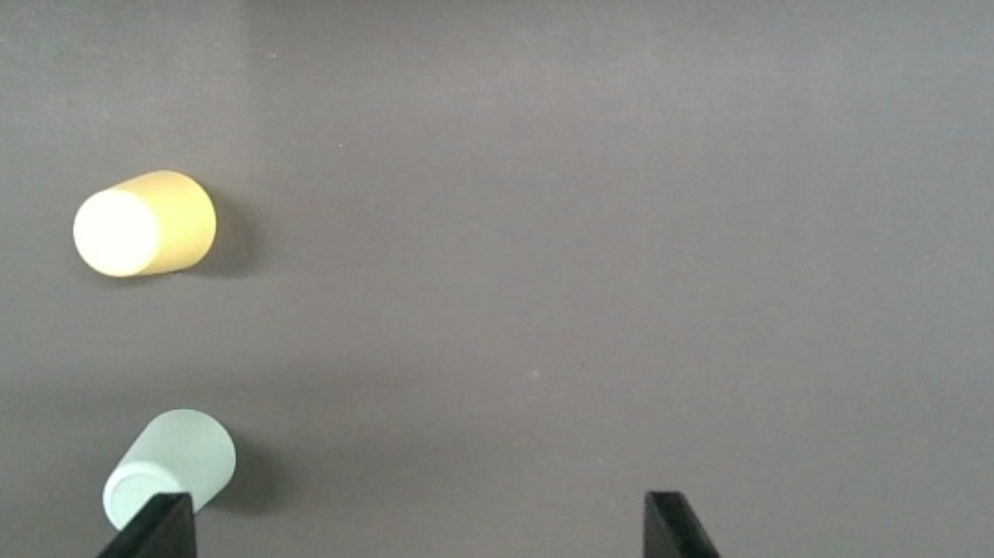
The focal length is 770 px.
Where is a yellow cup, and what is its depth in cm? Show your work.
Location: (147, 226)
Endpoints: (139, 176), (149, 273)
Span in pixels = √((149 - 139)² + (273 - 176)²) = 98 px
Real span ≈ 6.8 cm
Distance from the camera = focal length × real span / span in pixels = 770 × 6.8 / 98 = 53.4 cm
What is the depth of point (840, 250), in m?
0.582
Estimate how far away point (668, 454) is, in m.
0.602
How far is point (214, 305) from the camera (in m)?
0.585
